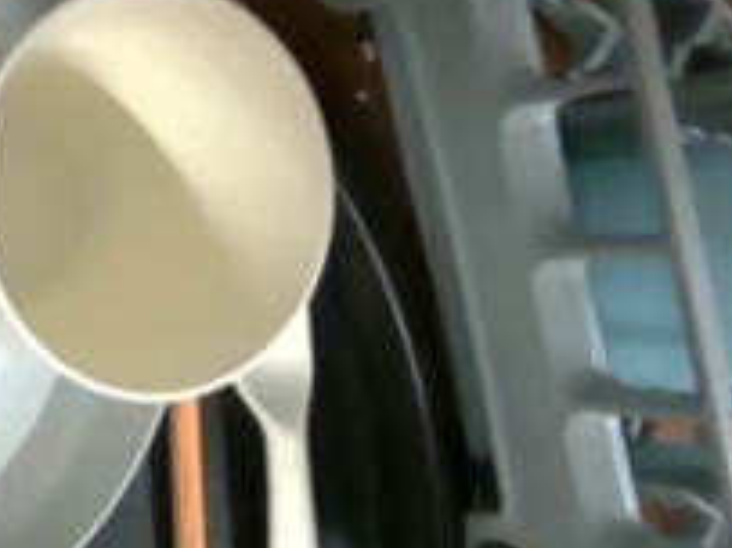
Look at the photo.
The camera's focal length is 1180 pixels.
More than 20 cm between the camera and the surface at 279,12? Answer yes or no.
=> yes
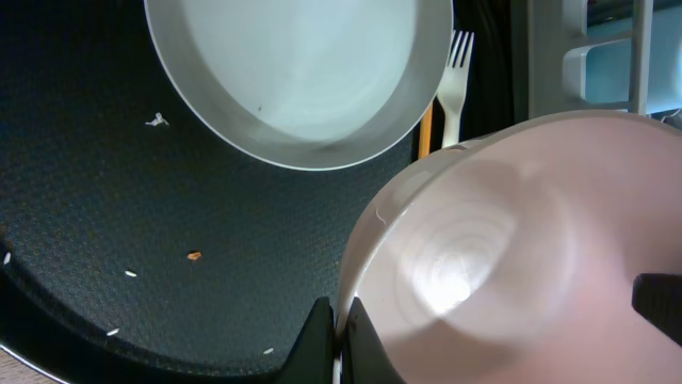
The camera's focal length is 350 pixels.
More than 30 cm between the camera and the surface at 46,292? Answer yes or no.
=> no
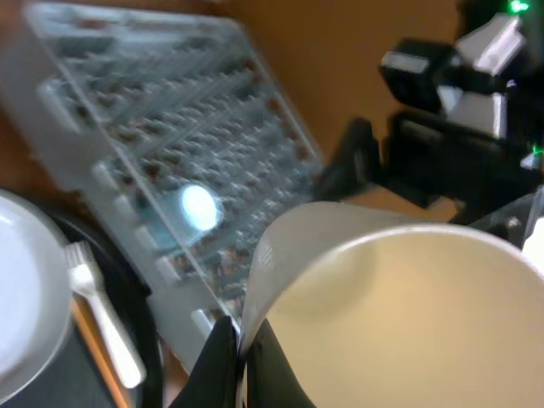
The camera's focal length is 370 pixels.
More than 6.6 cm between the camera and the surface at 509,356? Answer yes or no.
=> yes
